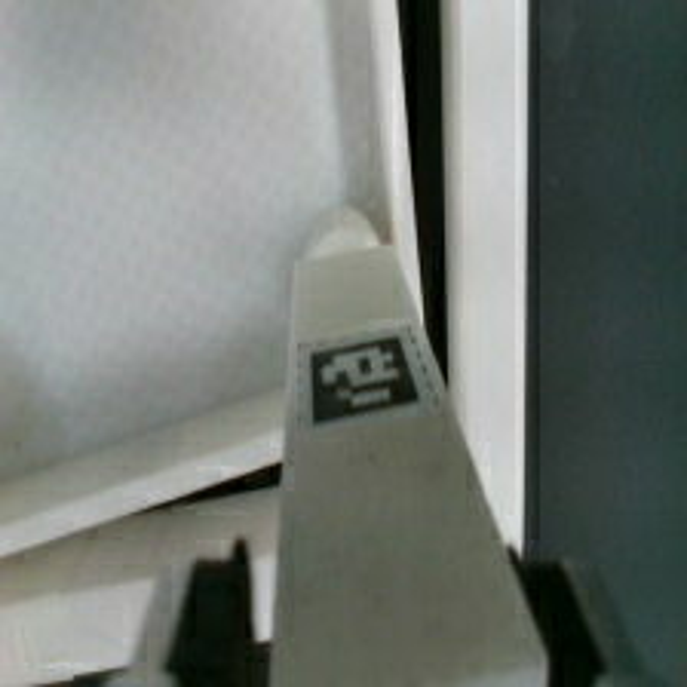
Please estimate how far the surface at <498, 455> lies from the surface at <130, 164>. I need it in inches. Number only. 6
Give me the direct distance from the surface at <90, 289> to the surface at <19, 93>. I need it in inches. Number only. 2
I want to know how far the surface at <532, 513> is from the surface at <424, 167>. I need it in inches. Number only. 4
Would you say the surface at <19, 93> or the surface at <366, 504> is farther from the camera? surface at <19, 93>
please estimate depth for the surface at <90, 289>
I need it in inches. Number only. 7
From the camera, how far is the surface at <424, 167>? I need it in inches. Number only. 7
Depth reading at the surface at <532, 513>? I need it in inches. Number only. 8
